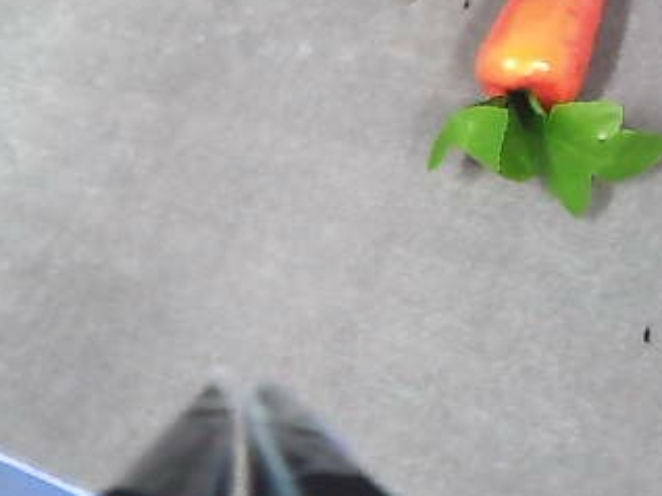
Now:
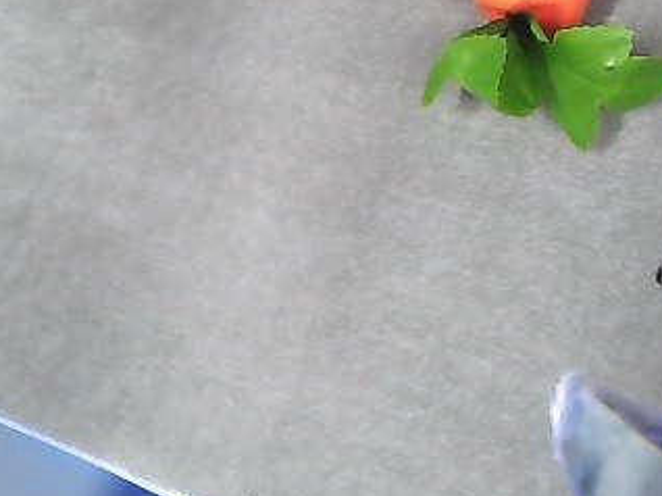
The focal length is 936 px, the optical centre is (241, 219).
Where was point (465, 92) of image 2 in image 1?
[468, 159]
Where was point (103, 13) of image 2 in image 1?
[127, 79]
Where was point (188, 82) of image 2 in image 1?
[206, 144]
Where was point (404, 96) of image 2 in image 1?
[410, 164]
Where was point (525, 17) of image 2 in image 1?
[524, 93]
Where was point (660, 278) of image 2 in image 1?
[648, 337]
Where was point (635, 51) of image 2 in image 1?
[625, 125]
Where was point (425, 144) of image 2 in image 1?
[429, 208]
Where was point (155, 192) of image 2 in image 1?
[170, 245]
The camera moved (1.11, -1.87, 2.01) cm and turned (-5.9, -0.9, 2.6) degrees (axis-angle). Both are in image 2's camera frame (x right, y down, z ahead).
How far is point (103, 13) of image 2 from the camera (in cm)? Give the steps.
Match in image 1: (127, 79)
Lens distortion: small
Without the rotation = (127, 79) rotated by (5.9, 0.9, -2.6) degrees = (131, -16)
Disparity in y = -16 - 13 = -29 px
Pixels from centre = -16 - 219 = -235 px
Depth = (focal length * move down - pixels from centre * move ahead) / disparity = (936 * (-1.87) - (-235) * 2.01) / (-29) = (-1750.32 - (-472.35)) / (-29) = -1277.97 / (-29) = 44.1 cm
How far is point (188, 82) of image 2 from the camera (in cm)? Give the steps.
Match in image 1: (206, 144)
Lens distortion: small
Without the rotation = (206, 144) rotated by (5.9, 0.9, -2.6) degrees = (215, 47)
Disparity in y = 47 - 82 = -35 px
Pixels from centre = 47 - 219 = -172 px
Depth = (focal length * move down - pixels from centre * move ahead) / disparity = (936 * (-1.87) - (-172) * 2.01) / (-35) = (-1750.32 - (-345.72)) / (-35) = -1404.6 / (-35) = 40.1 cm
